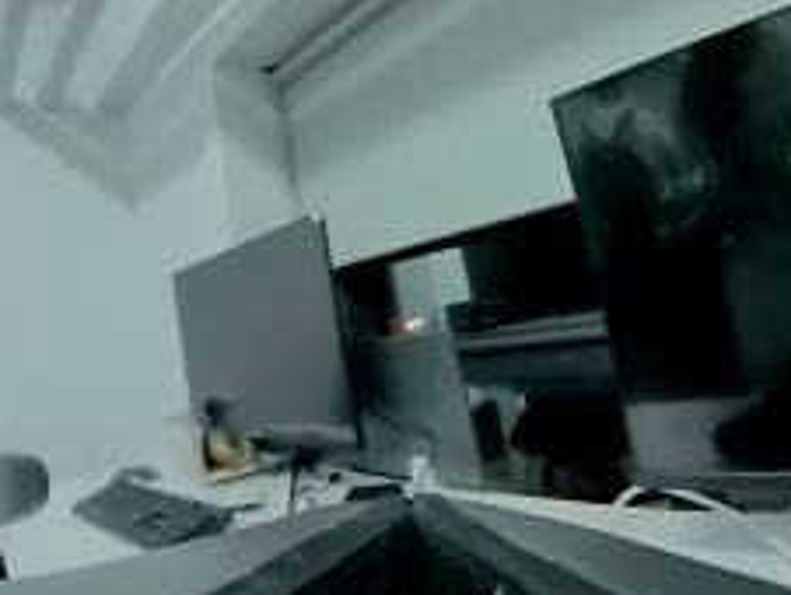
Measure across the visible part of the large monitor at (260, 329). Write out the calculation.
Physical span ≈ 35.5 cm
Opposite edges: (245, 247), (281, 443)
Apparent span = √((281 - 245)² + (443 - 247)²) = 199 px
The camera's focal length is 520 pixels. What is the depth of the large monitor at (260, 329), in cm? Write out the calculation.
Distance = focal length × physical span / apparent span = 520 × 35.5 / 199 = 92.8 cm
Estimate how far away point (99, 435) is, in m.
1.613
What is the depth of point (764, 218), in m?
0.342
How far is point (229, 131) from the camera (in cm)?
136.1
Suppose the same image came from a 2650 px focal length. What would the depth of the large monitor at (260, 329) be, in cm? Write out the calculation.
Distance = focal length × physical span / apparent span = 2650 × 35.5 / 199 = 472.7 cm
